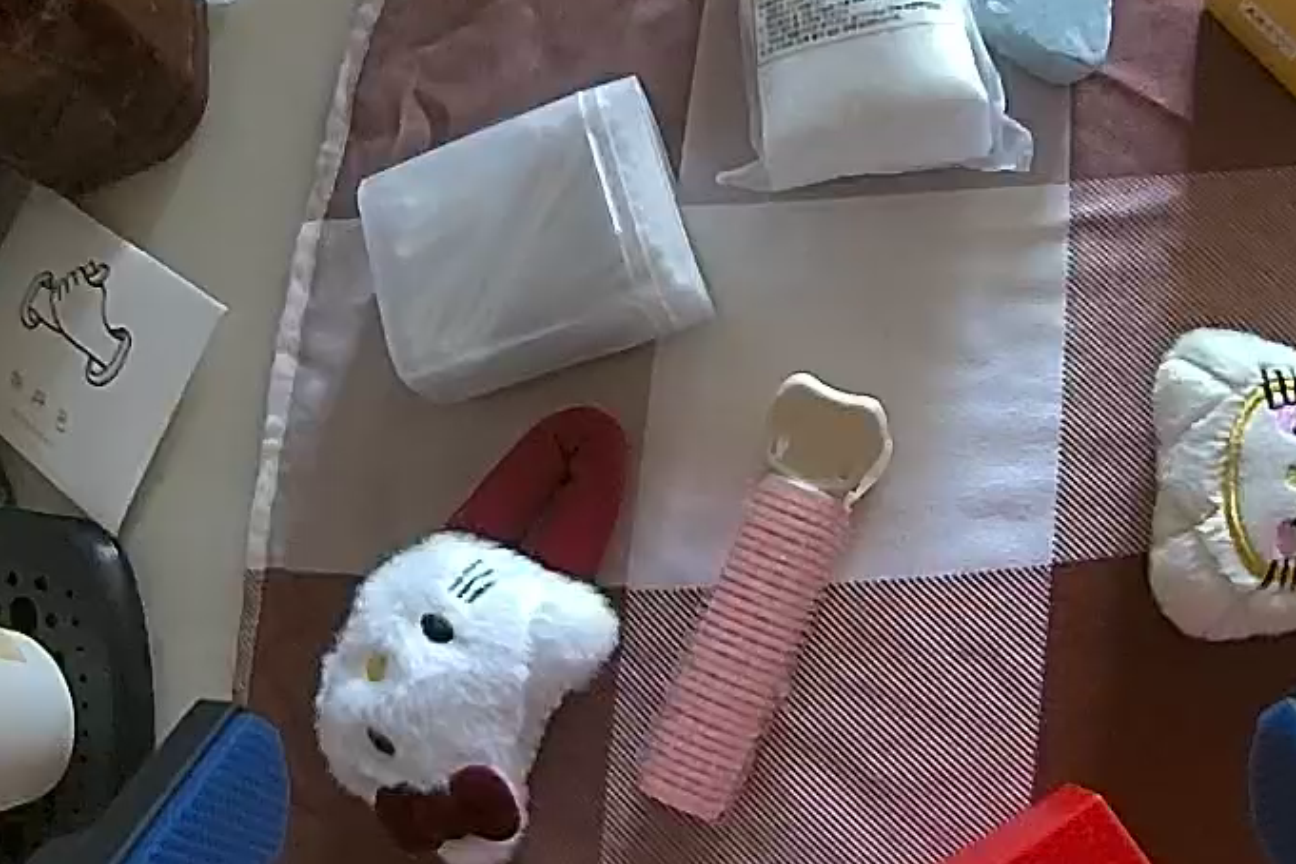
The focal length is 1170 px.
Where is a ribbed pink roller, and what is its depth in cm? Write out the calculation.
Location: (758, 615)
Opposite edges: (687, 816), (847, 390)
Apparent size = sqrt((847 - 687)**2 + (816 - 390)**2) = 455 px
Actual size ~ 11.3 cm
Distance = focal length * actual size / apparent size = 1170 * 11.3 / 455 = 29.1 cm
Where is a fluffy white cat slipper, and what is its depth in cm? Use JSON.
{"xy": [463, 634], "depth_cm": 24.3}
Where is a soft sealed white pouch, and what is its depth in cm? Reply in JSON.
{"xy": [863, 35], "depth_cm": 29.0}
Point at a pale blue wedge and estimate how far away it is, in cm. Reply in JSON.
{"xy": [1053, 6], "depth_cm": 29.8}
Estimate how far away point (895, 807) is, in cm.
27.2
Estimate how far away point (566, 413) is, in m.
0.284
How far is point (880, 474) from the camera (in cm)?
29.2
